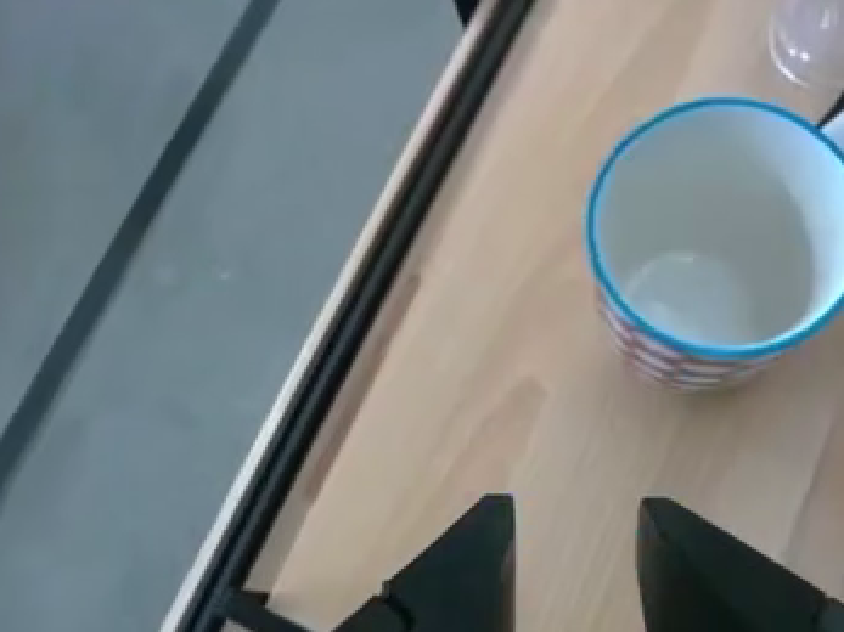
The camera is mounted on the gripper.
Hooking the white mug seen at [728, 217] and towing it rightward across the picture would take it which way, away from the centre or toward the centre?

away from the centre

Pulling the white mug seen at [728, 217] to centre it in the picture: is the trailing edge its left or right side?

right

